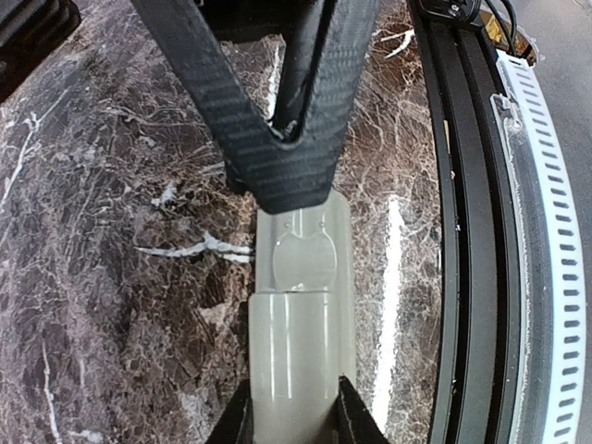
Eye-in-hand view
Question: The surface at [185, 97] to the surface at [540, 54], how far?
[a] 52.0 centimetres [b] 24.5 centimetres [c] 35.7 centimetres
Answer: c

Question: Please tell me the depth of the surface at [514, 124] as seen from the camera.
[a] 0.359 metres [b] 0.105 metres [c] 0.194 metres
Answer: c

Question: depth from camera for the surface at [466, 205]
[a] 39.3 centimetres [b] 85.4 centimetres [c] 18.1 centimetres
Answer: c

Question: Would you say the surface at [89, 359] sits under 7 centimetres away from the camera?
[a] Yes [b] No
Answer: b

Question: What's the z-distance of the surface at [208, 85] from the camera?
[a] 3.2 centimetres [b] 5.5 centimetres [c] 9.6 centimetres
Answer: b

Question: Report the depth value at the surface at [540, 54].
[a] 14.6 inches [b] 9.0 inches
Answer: b

